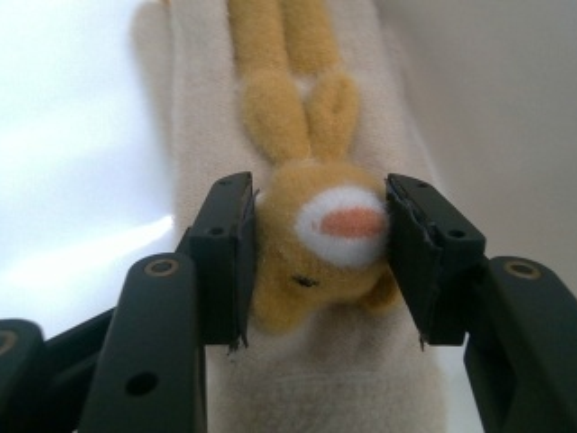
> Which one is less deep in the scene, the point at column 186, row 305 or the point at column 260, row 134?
point at column 186, row 305
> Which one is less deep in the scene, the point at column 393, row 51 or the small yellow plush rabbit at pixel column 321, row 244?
small yellow plush rabbit at pixel column 321, row 244
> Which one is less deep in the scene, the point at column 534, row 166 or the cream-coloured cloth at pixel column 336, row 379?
cream-coloured cloth at pixel column 336, row 379
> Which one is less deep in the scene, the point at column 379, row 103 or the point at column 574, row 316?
point at column 574, row 316
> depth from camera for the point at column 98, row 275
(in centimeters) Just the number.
13.1
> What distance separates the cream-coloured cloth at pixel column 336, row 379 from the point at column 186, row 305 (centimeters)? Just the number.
5.4
